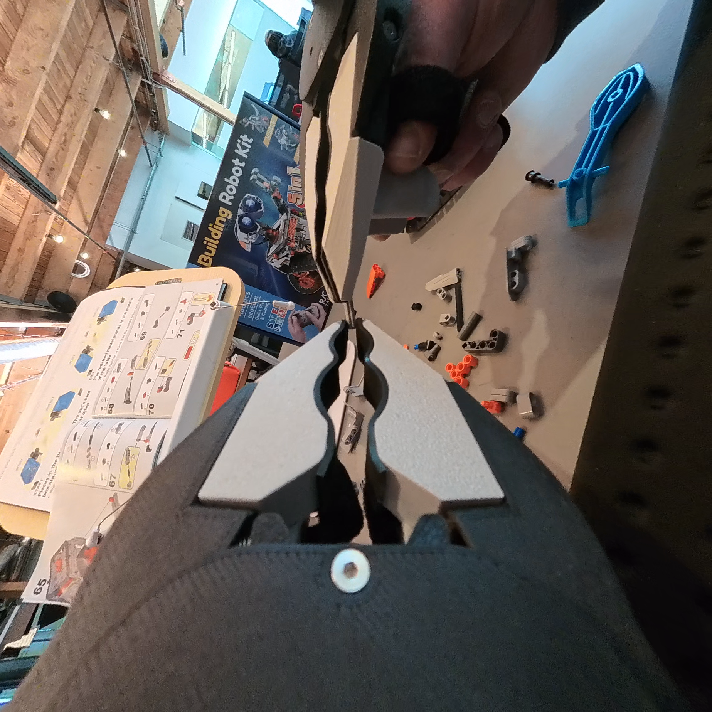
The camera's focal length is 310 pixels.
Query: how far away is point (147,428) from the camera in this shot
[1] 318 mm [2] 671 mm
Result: 1
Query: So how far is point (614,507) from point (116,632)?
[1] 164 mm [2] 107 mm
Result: 1
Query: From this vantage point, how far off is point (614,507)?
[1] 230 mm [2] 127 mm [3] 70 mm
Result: 2
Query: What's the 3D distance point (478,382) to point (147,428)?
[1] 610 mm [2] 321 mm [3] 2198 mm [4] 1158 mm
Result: 2
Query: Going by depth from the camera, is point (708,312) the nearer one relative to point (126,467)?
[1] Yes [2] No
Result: 1
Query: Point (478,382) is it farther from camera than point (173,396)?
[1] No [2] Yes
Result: 1
